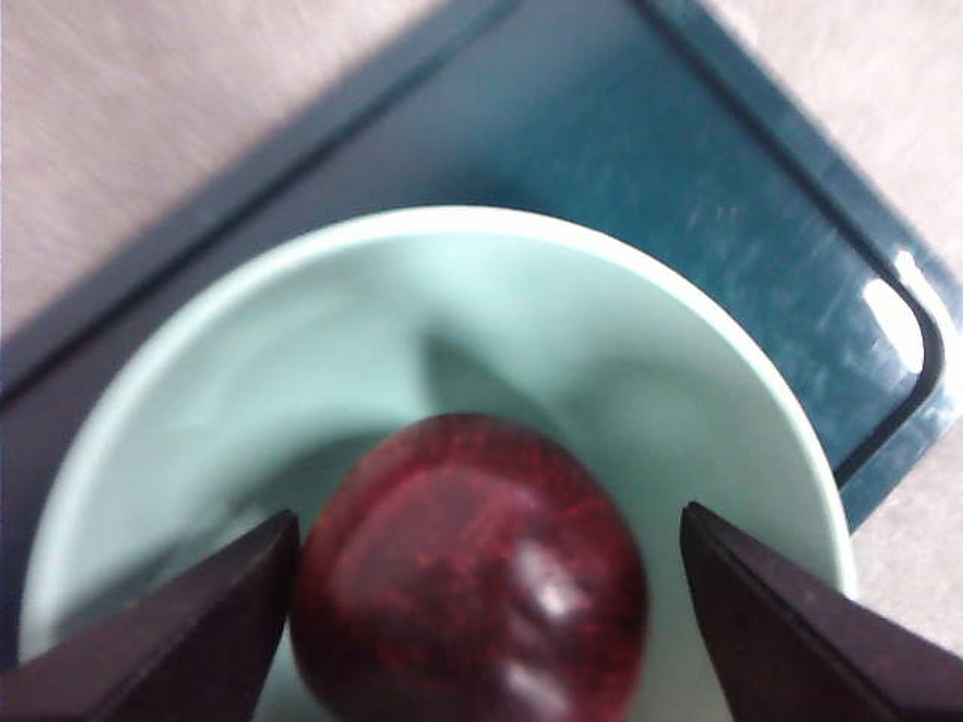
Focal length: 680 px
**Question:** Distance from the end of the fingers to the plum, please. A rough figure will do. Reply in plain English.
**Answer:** That's about 27 millimetres.

